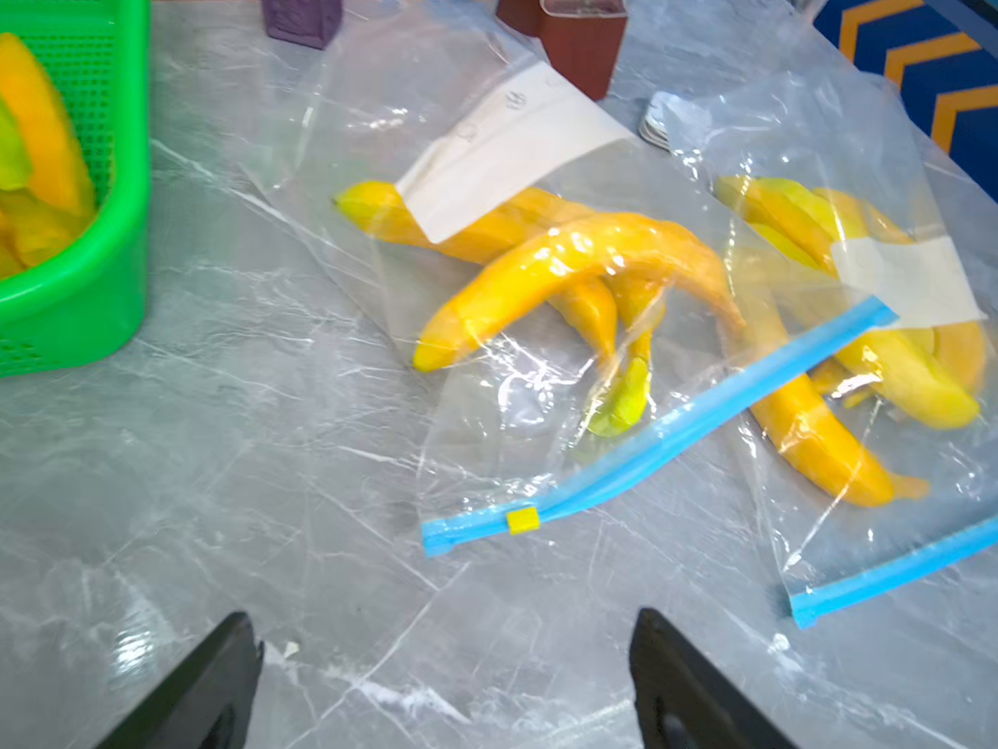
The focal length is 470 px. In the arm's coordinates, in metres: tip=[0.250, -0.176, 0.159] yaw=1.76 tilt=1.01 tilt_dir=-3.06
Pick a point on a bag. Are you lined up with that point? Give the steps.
Bag: pixel (488, 422)
Spot straight below the gripper: (393, 650)
Error right in the image ~ 0.048 m
Error up in the image ~ 0.109 m
Image right, in the arm's axes = (cos(yaw), sin(yaw)) = (cos(1.76), sin(1.76)) = (-0.188, 0.982)
Image up, in the arm's axes = (-sin(yaw), cos(yaw)) = (-0.982, -0.188)
Move = error right * image right + error up * image up = 0.048 * (-0.188, 0.982) + 0.109 * (-0.982, -0.188) = (-0.116, 0.027) m
New position = tip + move = (0.250, -0.176) + (-0.116, 0.027) = (0.134, -0.149) m
Distance to move = sqrt((-0.116)**2 + 0.027**2) = 0.119 m
Lined up (within 0.02 m)? 0.119 >= 0.02, so no
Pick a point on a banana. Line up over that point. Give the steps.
Banana: pixel (552, 271)
Spot straight below the gripper: (393, 650)
Error right in the image ~ 0.075 m
Error up in the image ~ 0.175 m
Image right, in the arm's axes = (cos(yaw), sin(yaw)) = (cos(1.76), sin(1.76)) = (-0.188, 0.982)
Image up, in the arm's axes = (-sin(yaw), cos(yaw)) = (-0.982, -0.188)
Move = error right * image right + error up * image up = 0.075 * (-0.188, 0.982) + 0.175 * (-0.982, -0.188) = (-0.186, 0.041) m
New position = tip + move = (0.250, -0.176) + (-0.186, 0.041) = (0.064, -0.135) m
Distance to move = sqrt((-0.186)**2 + 0.041**2) = 0.190 m
Lined up before the move (within 0.02 m)? 0.190 >= 0.02, so no
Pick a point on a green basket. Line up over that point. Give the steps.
Green basket: pixel (8, 350)
Spot straight below the gripper: (393, 650)
Error right in the image ~ -0.188 m
Error up in the image ~ 0.112 m
Image right, in the arm's axes = (cos(yaw), sin(yaw)) = (cos(1.76), sin(1.76)) = (-0.188, 0.982)
Image up, in the arm's axes = (-sin(yaw), cos(yaw)) = (-0.982, -0.188)
Move = error right * image right + error up * image up = -0.188 * (-0.188, 0.982) + 0.112 * (-0.982, -0.188) = (-0.075, -0.206) m
New position = tip + move = (0.250, -0.176) + (-0.075, -0.206) = (0.175, -0.382) m
Distance to move = sqrt((-0.075)**2 + (-0.206)**2) = 0.219 m
Lined up before the move (within 0.02 m)? 0.219 >= 0.02, so no
